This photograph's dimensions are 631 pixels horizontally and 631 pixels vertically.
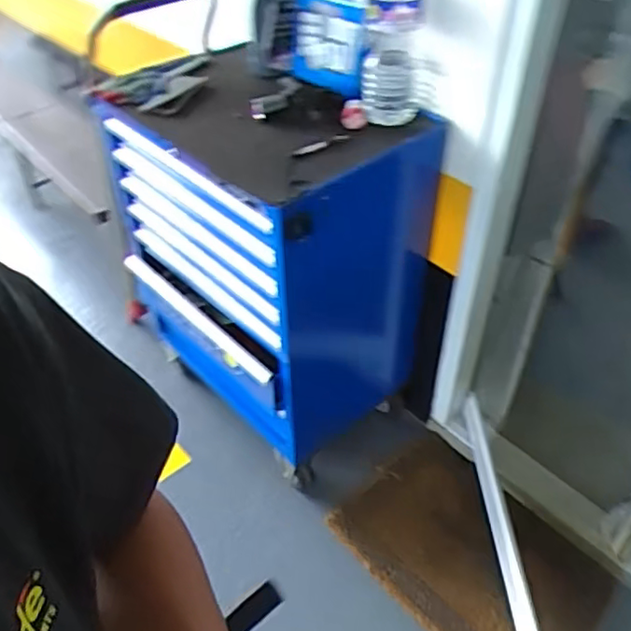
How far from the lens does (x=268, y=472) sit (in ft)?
6.08

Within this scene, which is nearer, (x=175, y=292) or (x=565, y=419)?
(x=175, y=292)

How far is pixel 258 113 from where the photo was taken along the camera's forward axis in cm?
138.5

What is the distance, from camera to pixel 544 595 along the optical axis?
1.74 meters

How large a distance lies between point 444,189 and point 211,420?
1.01 metres

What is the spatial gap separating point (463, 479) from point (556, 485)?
10.54 inches

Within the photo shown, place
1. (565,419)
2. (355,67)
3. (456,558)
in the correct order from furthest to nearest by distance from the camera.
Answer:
(565,419) → (456,558) → (355,67)

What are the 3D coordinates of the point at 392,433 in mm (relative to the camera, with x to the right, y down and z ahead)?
(245, 376, 1983)

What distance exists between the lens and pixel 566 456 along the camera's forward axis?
1.79 m

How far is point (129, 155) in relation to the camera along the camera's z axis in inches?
59.53

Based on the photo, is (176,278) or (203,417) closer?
(176,278)

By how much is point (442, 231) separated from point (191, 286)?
65.4 centimetres

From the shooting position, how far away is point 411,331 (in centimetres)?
187.9

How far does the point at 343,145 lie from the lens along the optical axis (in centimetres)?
132.4

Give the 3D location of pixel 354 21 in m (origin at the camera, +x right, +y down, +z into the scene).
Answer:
(0.081, -0.616, 1.302)

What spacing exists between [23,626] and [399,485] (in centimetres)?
162.4

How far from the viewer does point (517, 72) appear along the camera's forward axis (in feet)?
4.49

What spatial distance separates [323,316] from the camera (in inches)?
80.23

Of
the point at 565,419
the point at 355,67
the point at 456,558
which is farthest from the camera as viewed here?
the point at 565,419

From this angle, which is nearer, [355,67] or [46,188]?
[355,67]

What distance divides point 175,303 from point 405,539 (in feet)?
2.92

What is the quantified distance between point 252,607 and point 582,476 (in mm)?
1310

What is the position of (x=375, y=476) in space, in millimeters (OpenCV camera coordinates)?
(179, 478, 1850)
